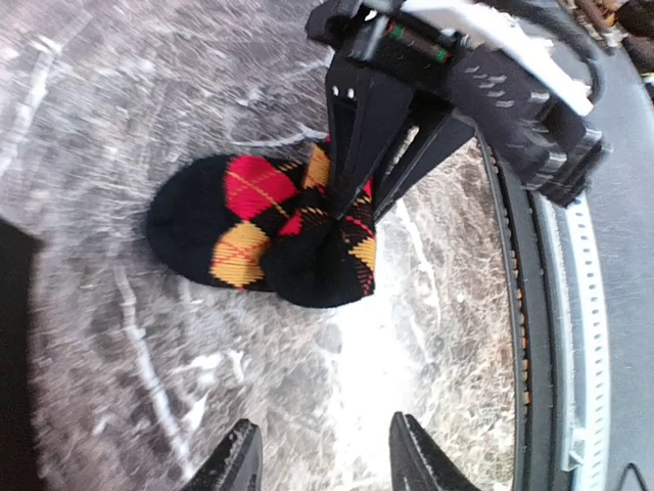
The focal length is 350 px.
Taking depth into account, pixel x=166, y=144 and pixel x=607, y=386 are 39.5 cm apart.
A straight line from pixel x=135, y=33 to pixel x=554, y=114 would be 26.9 cm long.
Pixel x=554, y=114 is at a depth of 6.9 cm.
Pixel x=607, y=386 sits 22.1 cm from the camera.
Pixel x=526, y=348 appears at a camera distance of 21.6 cm.
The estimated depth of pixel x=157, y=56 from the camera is 20.3 cm.
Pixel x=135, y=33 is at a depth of 20.4 cm.
